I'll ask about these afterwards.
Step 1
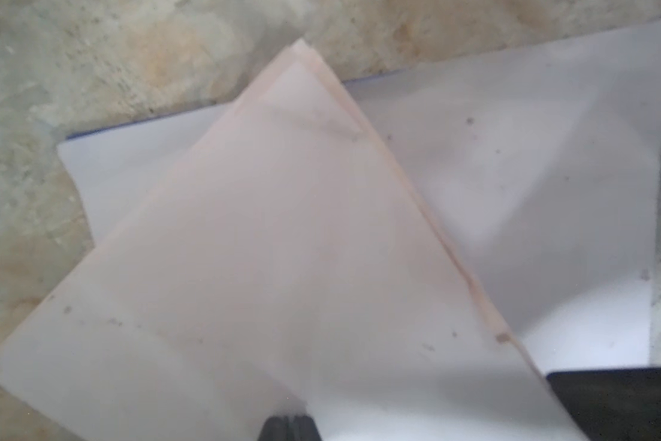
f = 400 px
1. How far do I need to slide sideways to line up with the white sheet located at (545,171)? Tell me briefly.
Close to 6 cm to the right.
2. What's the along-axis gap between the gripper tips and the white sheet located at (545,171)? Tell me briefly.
Still 2 cm.
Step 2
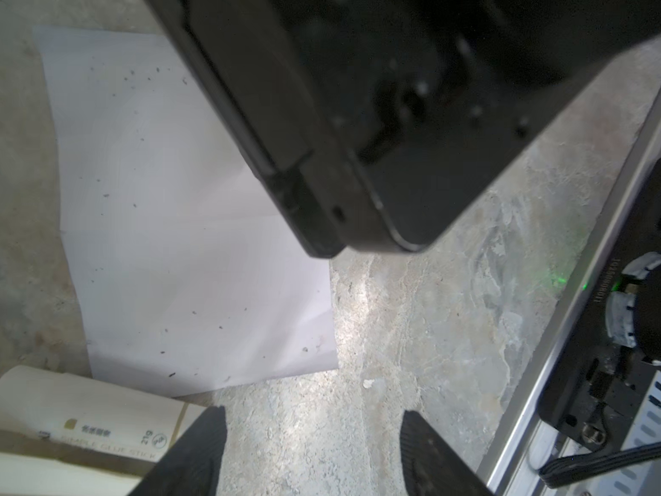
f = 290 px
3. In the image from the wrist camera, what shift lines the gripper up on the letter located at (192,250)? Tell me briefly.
Correction is 6 cm to the left and 2 cm up.
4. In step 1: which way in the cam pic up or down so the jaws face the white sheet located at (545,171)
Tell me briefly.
Up.
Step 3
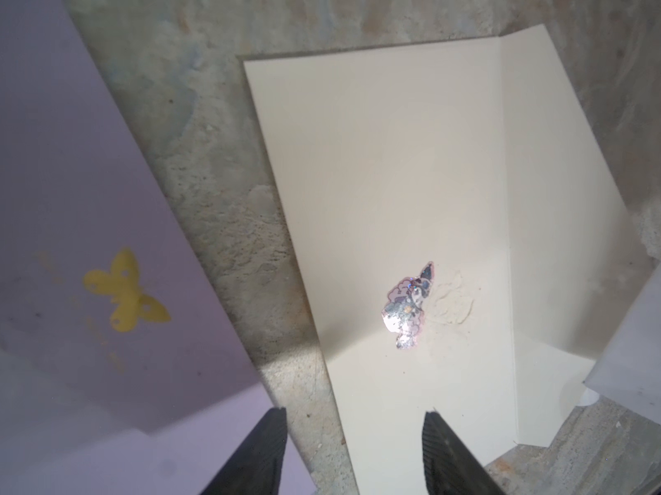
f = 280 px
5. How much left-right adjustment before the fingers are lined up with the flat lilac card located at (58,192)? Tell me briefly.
Best guess: 9 cm to the left.
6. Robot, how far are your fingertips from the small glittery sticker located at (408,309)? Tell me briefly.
Estimated at 6 cm.
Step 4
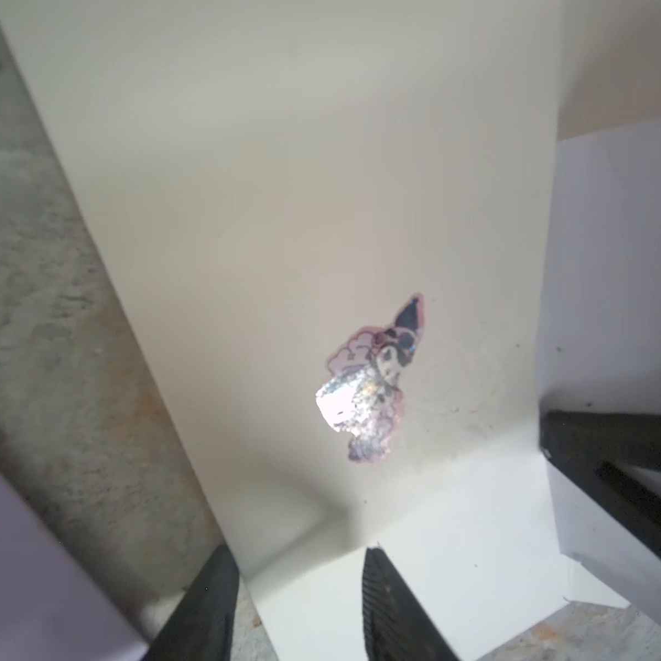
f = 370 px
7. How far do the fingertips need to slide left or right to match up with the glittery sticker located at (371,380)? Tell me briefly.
About 2 cm to the right.
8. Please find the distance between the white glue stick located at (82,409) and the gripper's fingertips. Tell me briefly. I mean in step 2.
approx 11 cm
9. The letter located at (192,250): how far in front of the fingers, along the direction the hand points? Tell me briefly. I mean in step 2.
8 cm forward.
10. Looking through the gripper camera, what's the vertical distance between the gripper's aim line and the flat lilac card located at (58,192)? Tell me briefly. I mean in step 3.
Estimate: 7 cm up.
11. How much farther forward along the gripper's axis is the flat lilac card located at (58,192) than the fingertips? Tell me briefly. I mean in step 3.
It's 2 cm.
